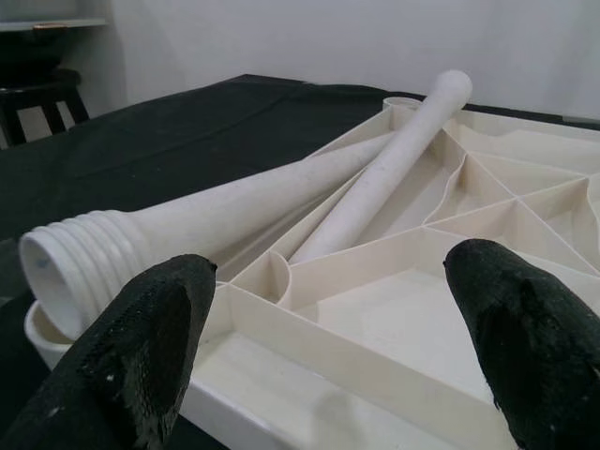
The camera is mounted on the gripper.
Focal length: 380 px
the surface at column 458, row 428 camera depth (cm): 14
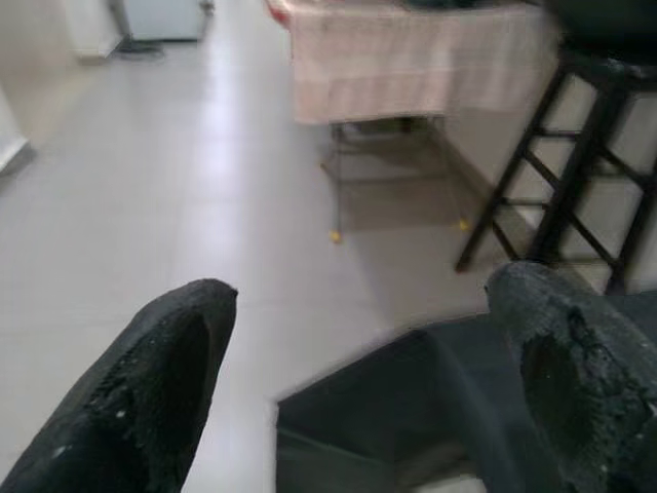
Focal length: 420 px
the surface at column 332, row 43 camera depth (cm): 82
